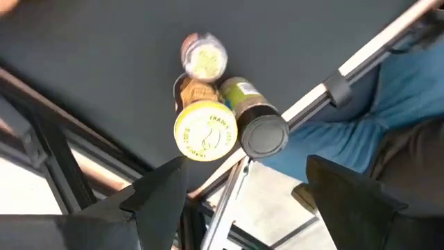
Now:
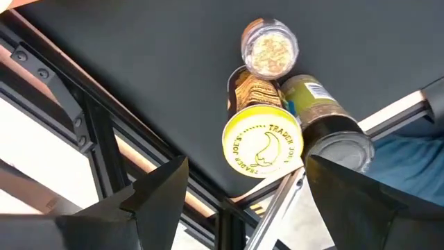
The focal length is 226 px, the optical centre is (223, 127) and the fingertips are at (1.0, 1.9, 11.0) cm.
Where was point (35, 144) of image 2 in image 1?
out of view
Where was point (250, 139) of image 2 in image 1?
[196, 129]
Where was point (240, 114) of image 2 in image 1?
[186, 110]
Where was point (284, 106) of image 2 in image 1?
[221, 102]
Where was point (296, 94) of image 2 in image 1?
[231, 93]
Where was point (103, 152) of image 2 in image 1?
[60, 163]
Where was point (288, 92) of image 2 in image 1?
[225, 92]
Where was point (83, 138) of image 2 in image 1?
[36, 152]
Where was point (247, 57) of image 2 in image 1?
[187, 65]
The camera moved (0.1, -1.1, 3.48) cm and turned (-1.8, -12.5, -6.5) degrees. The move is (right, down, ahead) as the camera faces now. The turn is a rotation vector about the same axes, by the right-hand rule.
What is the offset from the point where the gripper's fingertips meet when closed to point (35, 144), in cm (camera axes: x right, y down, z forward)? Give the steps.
In image 1: out of view, so can't triangulate
Depth ≈ 25.0 cm
Right of the camera ≈ -21.2 cm
Down from the camera ≈ 1.9 cm
Offset = (right, down, depth) − fingertips = (-21.2, 1.9, 25.0) − (1.0, 1.9, 11.0) = (-22.2, 0.0, 14.0) cm
Between the fingers? no
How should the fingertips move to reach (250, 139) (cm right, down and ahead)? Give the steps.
In image 1: (196, 129)
Lens distortion: small
Corrected for the turn = (196, 129) rotated by (1.8, 12.5, 6.5) degrees = (246, 122)
Disparity in y = 122 − 139 = -17 px
Pixels from centre = 122 − 127 = -5 px
Depth = (focal length × move down − pixels from centre × move ahead) ÷ disparity = (226 × (-1.1) − (-5) × 3.48) ÷ (-17) = (-248.6 − (-17.4)) ÷ (-17) = -231.2 ÷ (-17) = 13.6 cm
Right of the camera = (x − centre x) × depth ÷ focal length = (250 − 223) × 13.6 ÷ 226 = 1.6 cm
Down from the camera = (y − centre y) × depth ÷ focal length = (139 − 127) × 13.6 ÷ 226 = 0.7 cm
Offset = (right, down, depth) − fingertips = (1.6, 0.7, 13.6) − (1.0, 1.9, 11.0) = (0.6, -1.2, 2.6) cm
Between the fingers? no
